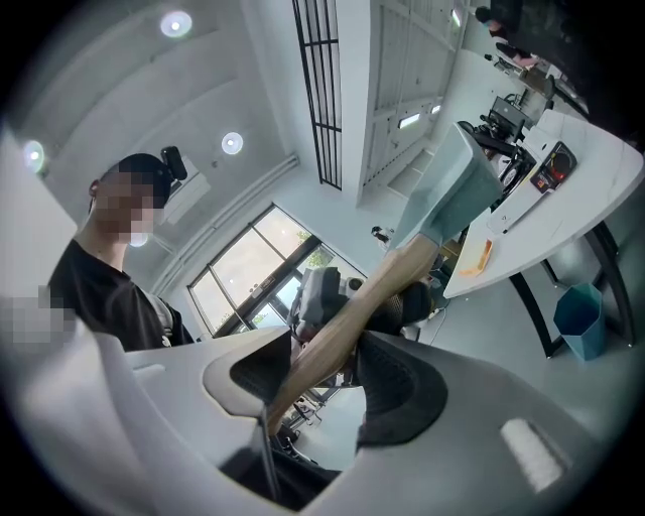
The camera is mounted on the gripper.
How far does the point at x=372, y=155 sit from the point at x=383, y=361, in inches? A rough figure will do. Approx. 149 in.
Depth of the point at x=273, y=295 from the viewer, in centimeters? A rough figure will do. Approx. 316 cm.
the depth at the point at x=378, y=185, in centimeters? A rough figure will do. Approx. 366 cm.
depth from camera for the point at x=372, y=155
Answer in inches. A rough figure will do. Approx. 115 in.
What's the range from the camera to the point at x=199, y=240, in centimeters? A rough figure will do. Approx. 316 cm.
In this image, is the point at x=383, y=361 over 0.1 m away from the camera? No.
